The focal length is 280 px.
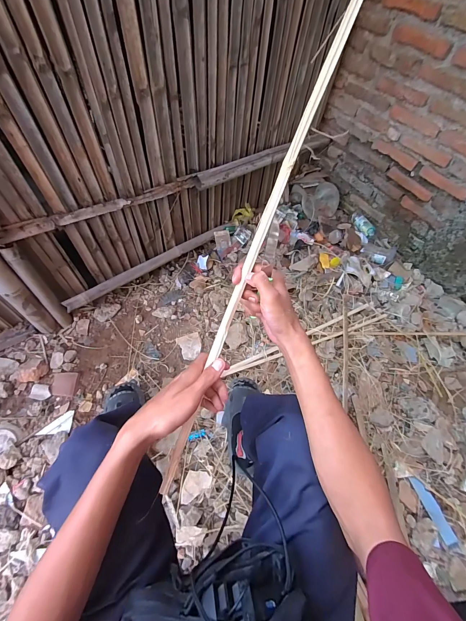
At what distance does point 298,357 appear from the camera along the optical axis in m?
0.409

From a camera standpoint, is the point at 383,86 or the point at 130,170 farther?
the point at 383,86

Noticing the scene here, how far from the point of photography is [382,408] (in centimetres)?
104.9

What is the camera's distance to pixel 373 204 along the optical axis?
4.701 feet

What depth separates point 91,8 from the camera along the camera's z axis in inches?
24.34

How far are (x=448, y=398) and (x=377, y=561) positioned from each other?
1068mm

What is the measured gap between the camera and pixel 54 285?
101.5 centimetres

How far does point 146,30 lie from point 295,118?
72.5cm

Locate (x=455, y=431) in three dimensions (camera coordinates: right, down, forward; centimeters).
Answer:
(81.1, 44.4, 102.4)

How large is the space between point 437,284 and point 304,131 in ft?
4.226

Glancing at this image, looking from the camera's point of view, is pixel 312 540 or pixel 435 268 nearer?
pixel 312 540

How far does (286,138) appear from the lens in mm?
1276

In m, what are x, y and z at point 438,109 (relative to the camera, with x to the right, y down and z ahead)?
(0.784, -0.768, 1.071)

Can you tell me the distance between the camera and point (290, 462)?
1.438 ft

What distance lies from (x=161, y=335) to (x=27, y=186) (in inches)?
25.66

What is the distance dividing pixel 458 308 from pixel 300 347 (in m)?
1.281

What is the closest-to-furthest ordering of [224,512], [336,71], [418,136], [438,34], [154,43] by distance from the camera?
[154,43] → [224,512] → [438,34] → [418,136] → [336,71]

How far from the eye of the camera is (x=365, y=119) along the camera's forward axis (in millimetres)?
1294

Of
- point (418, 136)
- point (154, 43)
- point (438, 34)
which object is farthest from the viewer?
point (418, 136)

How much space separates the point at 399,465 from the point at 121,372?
3.414ft

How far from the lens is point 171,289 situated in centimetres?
127.1

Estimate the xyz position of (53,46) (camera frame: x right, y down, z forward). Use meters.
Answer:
(-0.408, -0.600, 0.624)

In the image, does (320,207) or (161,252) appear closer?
(161,252)
